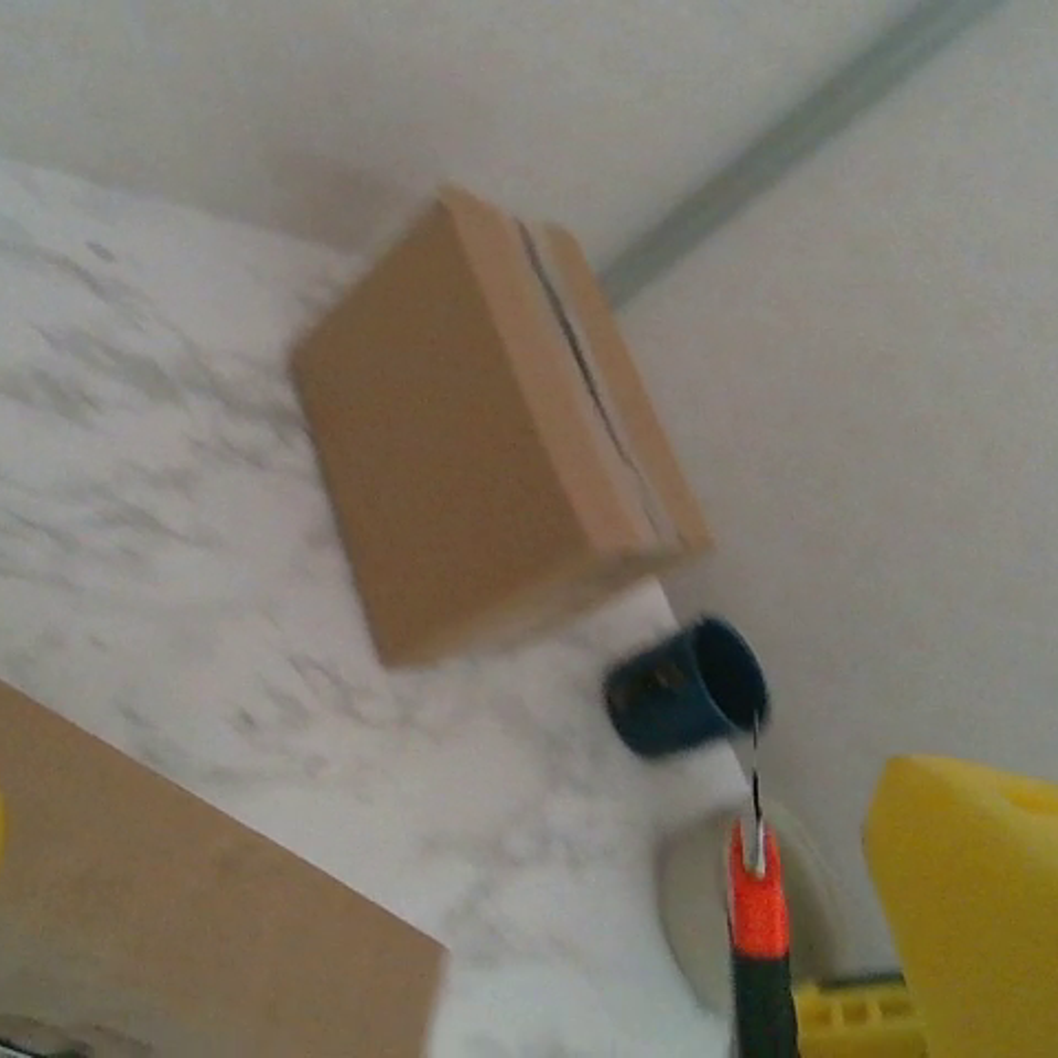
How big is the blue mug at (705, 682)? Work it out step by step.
Real size ≈ 11.7 cm
Opposite edges: (610, 710), (758, 667)
Apparent size = √((758 − 610)² + (710 − 667)²) = 154 px
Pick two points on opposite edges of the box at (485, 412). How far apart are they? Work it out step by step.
Real size ≈ 20.7 cm
Opposite edges: (327, 484), (626, 349)
Apparent size = √((626 − 327)² + (484 − 349)²) = 328 px
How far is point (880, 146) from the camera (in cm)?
70.1
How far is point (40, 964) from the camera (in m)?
0.189
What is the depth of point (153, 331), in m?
0.522
